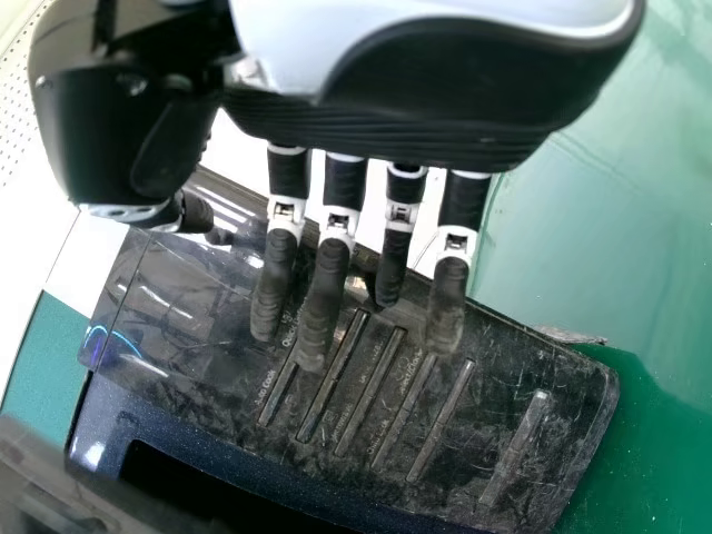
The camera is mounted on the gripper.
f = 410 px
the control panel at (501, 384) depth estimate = 17.1 centimetres
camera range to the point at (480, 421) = 16.8 centimetres
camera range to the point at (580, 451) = 17.4 centimetres
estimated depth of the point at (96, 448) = 16.4 centimetres
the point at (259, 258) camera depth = 16.4 centimetres
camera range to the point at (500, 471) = 16.8 centimetres
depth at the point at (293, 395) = 15.8 centimetres
